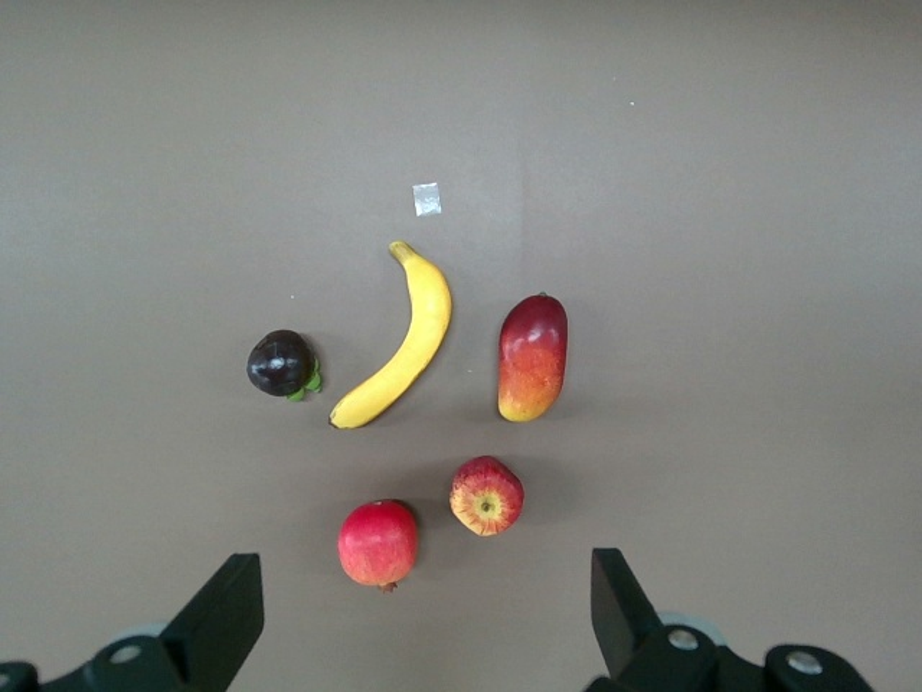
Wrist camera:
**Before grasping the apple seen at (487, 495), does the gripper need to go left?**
no

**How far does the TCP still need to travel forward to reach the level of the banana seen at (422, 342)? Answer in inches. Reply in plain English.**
The forward offset of the banana seen at (422, 342) from the gripper's fingertips along the gripper's axis is 14 in.

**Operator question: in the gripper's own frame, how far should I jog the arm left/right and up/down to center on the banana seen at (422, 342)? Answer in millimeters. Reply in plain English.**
The sideways and vertical offset from the gripper's axis to the banana seen at (422, 342) is 30 mm to the left and 40 mm up.

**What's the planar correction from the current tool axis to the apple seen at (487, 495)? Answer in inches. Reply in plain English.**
To line the gripper up with the apple seen at (487, 495) in its own frame, it should move 1 in to the right and 4 in down.

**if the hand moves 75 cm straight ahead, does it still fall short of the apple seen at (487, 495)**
no

